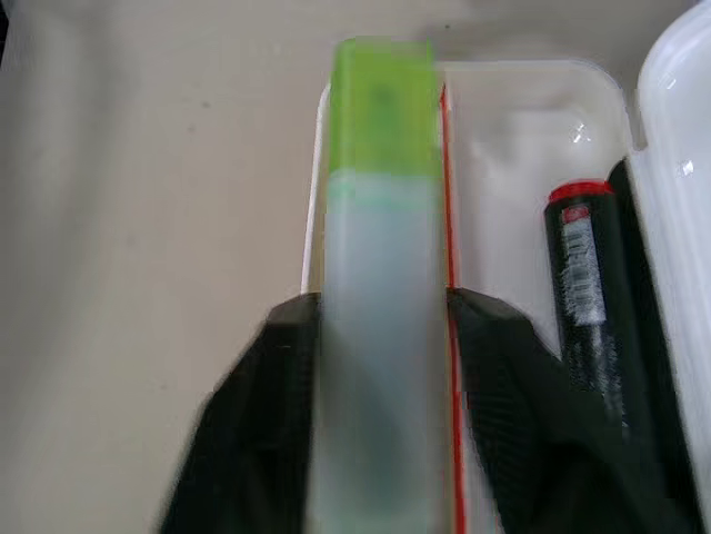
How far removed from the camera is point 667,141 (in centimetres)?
11.8

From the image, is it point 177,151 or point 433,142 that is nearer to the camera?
point 433,142

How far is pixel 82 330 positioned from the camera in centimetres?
13.4

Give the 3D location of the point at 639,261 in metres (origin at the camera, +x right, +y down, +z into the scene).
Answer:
(0.080, -0.001, 0.120)

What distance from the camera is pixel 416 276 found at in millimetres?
94

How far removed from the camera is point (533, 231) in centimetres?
13.7

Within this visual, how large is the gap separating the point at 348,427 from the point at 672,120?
117 mm

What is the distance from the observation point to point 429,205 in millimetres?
99

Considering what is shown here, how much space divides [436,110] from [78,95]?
0.425 feet

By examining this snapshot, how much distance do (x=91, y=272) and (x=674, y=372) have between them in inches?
6.71

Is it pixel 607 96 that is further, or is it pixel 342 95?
pixel 607 96

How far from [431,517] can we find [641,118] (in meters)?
0.123

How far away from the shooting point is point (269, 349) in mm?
72

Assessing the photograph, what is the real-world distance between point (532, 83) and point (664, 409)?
0.338 ft

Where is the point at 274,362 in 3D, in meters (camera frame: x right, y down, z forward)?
(-0.012, 0.015, 0.070)

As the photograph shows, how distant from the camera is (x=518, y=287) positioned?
5.18 inches

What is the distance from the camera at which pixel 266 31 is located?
0.162 meters

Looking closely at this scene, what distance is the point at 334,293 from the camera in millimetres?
94

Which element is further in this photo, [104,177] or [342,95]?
[104,177]

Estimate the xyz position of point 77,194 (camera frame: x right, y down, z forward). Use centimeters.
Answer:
(-9.2, -2.4, 14.6)

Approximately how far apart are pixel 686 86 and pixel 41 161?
0.650 ft
